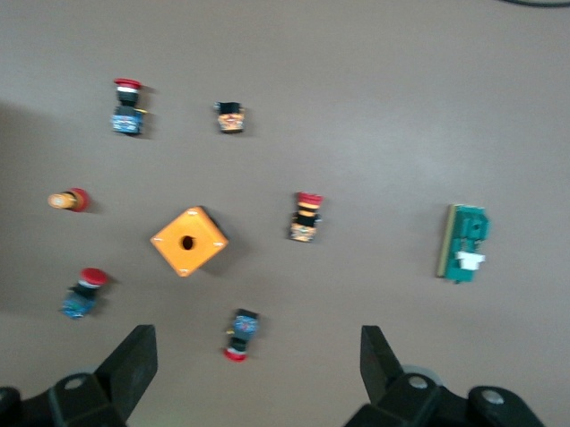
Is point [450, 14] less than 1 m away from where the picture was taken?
yes

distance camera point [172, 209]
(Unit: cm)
About 56.0 cm.

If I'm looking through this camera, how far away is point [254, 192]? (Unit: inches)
It's about 22.0 in away.

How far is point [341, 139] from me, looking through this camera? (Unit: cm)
That's 55.0 cm.

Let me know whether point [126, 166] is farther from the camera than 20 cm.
yes

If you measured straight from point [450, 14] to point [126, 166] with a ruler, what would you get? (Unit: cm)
approx 55.7 cm

